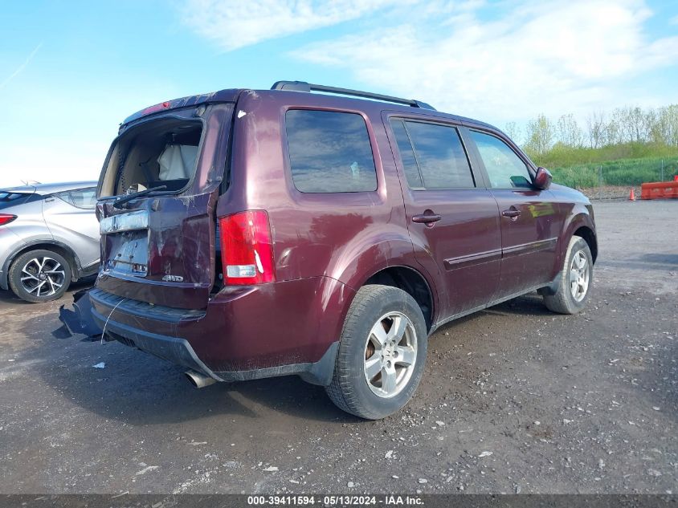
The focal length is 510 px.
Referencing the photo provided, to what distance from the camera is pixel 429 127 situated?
3.84 metres

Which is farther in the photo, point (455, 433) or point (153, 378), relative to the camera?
point (153, 378)

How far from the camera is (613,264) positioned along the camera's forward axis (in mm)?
7786

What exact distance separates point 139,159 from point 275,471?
97.7 inches

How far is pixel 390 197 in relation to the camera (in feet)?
10.6

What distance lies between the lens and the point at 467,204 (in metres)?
3.77

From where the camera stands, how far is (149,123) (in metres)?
3.40

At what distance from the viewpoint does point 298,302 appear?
269 cm

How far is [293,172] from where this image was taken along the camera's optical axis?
111 inches

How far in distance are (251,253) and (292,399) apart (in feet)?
4.60

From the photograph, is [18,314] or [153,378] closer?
[153,378]

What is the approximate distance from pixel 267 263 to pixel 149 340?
0.86 m

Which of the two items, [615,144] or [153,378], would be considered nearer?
[153,378]

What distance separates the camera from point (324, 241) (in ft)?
9.14

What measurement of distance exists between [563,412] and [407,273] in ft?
4.20

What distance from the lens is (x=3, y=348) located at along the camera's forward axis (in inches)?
201

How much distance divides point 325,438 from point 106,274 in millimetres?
1865

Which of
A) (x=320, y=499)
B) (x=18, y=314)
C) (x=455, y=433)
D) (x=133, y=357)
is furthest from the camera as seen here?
(x=18, y=314)

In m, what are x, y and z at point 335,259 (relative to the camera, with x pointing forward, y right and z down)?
(2.82, -0.02, 0.03)

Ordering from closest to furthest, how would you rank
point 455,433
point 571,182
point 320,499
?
point 320,499
point 455,433
point 571,182

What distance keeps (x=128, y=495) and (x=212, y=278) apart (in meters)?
1.14

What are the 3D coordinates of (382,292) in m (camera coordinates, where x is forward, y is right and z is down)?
(3.05, 0.26, 0.23)

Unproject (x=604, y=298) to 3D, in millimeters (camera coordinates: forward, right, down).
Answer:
(5779, 3024, 512)
